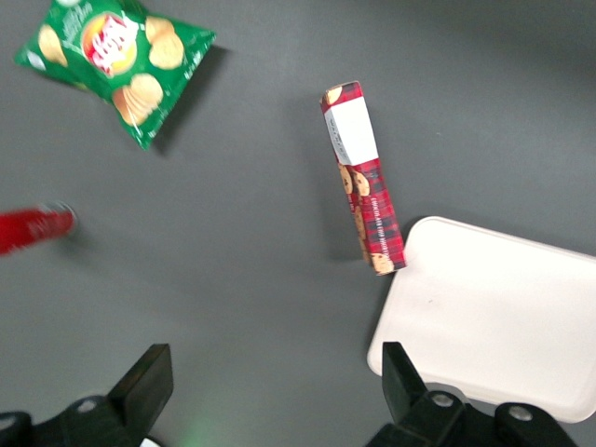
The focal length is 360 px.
Camera-to-pixel 120,347 range? I need it in cm.
about 58.2 cm
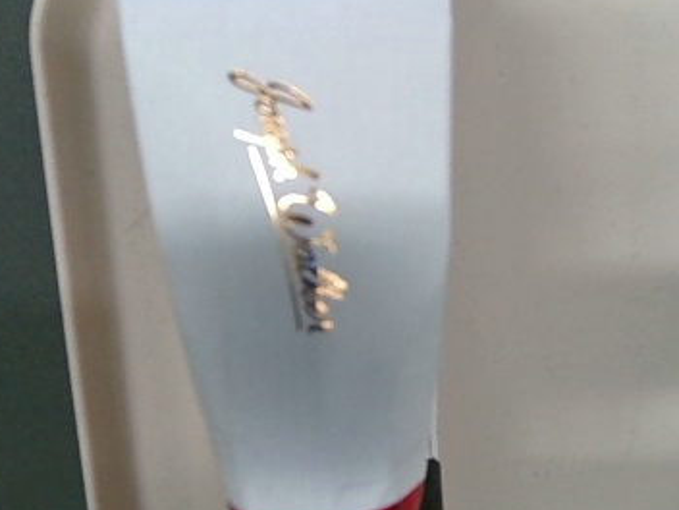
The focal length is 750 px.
Camera-to-pixel 598,364 range? I need it in cm.
about 19.6 cm
